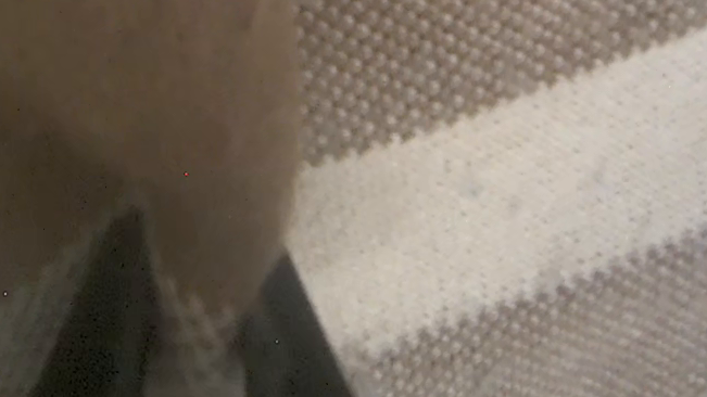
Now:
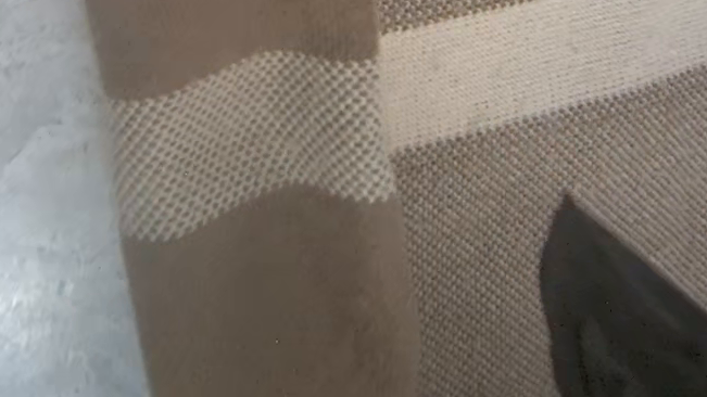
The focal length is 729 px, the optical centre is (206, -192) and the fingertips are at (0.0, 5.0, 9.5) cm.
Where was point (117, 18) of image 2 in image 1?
out of view
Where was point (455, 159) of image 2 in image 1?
[516, 338]
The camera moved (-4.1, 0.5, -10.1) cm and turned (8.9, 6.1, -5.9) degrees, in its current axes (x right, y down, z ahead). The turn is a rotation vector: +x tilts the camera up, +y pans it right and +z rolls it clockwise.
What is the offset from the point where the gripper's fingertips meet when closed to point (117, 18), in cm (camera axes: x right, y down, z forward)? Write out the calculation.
Match in image 1: out of view, so can't triangulate
Depth ≈ 15.6 cm
Right of the camera ≈ -1.9 cm
Down from the camera ≈ 4.2 cm
From the fingertips = (right, down, depth) - fingertips = (-1.9, 4.2, 15.6) - (0.0, 5.0, 9.5) = (-1.9, -0.8, 6.1) cm
Would the fingertips close on that exact spot? no
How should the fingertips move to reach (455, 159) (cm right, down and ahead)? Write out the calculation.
Match in image 1: (516, 338)
Lens distortion: small
Corrected for the turn = (516, 338) rotated by (-8.9, -6.1, 5.9) degrees = (398, 539)
Disparity in y = 539 - 159 = 380 px
Pixels from centre = 539 - (-192) = 731 px
Depth = (focal length * move down - pixels from centre * move ahead) / disparity = (729 * 0.5 - 731 * (-10.1)) / 380 = (364.5 - (-7383.1)) / 380 = 7747.6 / 380 = 20.4 cm
Right of the camera ≈ 7.0 cm
Down from the camera ≈ 9.2 cm
From the fingertips = (right, down, depth) - fingertips = (7.0, 9.2, 20.4) - (0.0, 5.0, 9.5) = (7.0, 4.2, 10.9) cm
Would the fingertips close on that exact spot? no
